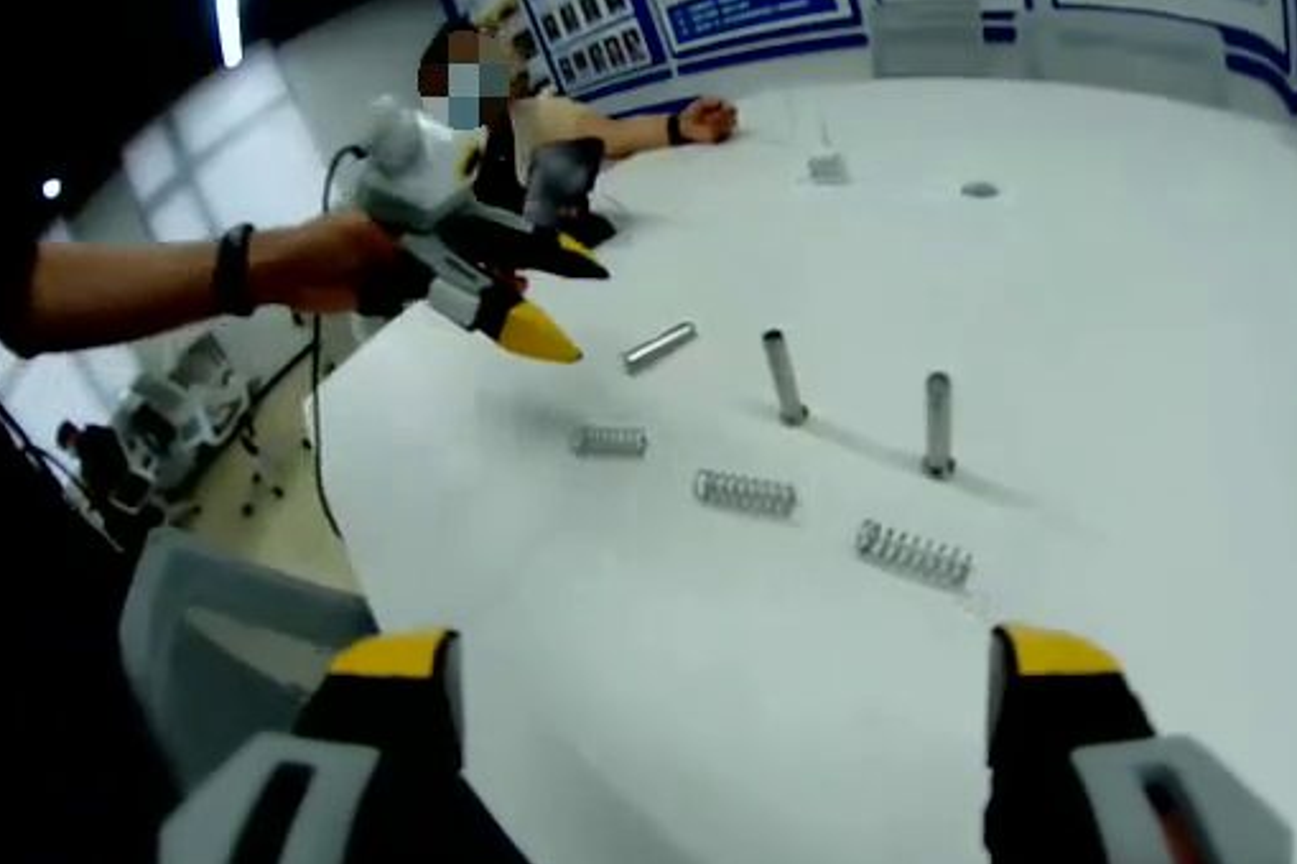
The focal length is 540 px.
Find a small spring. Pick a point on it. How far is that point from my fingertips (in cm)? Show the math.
Where the fingertips would meet: pixel (743, 629), depth ≈ 12.5 cm
Small spring: pixel (745, 493), depth ≈ 27.1 cm
Forward = object depth − fingertip depth = 27.1 − 12.5 = 14.6 cm
Right of the fingertips ≈ 0.5 cm
Down from the fingertips ≈ -0.6 cm
Distance = √(forward² + right² + down²) = √(14.6² + 0.5² + (-0.6)²) = 14.6 cm
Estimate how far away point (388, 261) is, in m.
0.277
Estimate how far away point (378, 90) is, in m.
3.210
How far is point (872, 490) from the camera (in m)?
0.251
